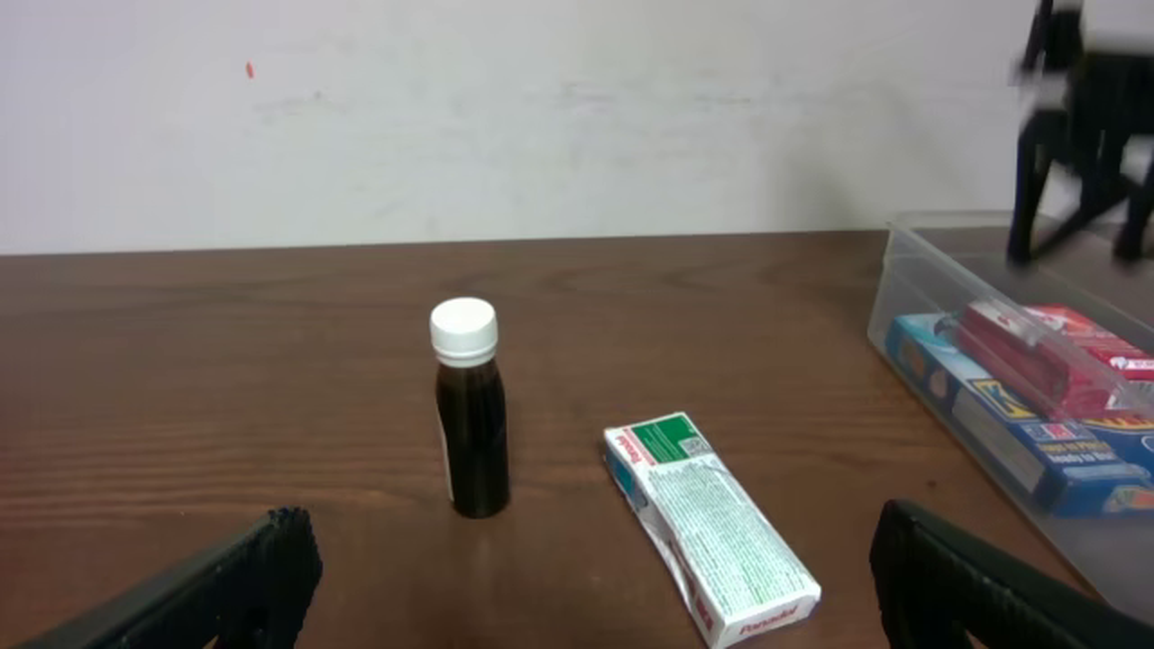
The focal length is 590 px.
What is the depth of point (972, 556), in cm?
7.2
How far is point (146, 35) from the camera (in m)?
0.486
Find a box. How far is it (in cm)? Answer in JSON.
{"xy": [751, 592], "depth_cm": 24.1}
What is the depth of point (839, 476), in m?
0.336
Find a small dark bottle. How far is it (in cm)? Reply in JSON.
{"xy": [462, 323], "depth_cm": 25.7}
